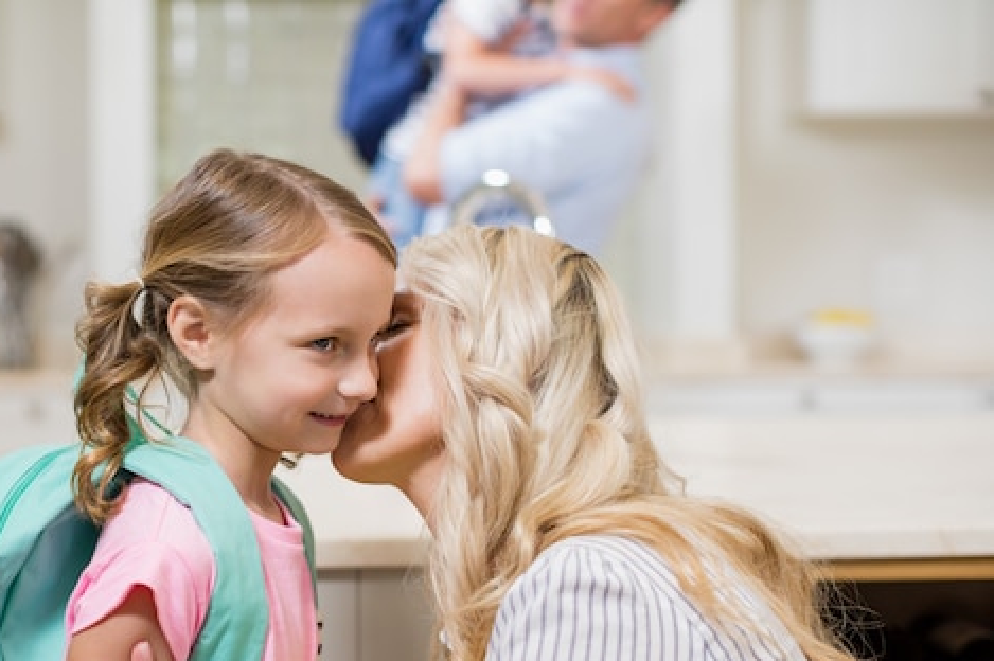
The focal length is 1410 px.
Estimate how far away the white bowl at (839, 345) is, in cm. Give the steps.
Opposite edges: (794, 334), (873, 343)
Real size: about 24.0 cm
Apparent size = sqrt((873 - 794)^2 + (343 - 334)^2) = 80 px
Depth = focal length * real size / apparent size = 1410 * 24.0 / 80 = 423.0 cm
